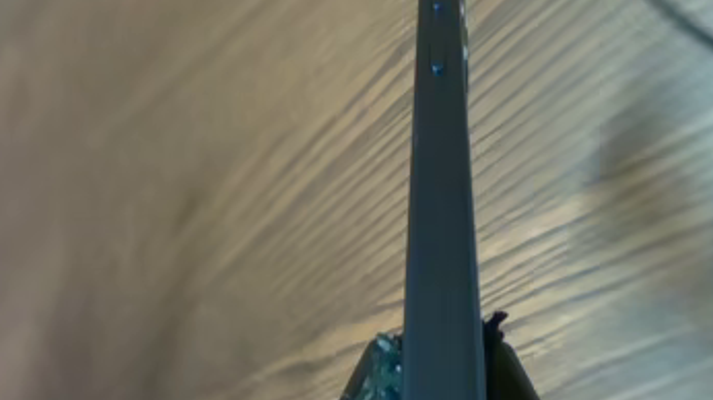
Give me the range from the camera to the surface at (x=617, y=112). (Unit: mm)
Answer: around 285 mm
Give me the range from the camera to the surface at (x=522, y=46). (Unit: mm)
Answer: around 317 mm
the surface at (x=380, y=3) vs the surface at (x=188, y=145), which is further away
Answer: the surface at (x=188, y=145)
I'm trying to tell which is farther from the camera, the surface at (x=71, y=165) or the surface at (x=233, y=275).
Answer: the surface at (x=71, y=165)
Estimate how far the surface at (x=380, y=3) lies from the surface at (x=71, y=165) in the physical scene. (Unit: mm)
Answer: around 299 mm
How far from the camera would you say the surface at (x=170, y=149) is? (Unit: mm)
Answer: around 477 mm
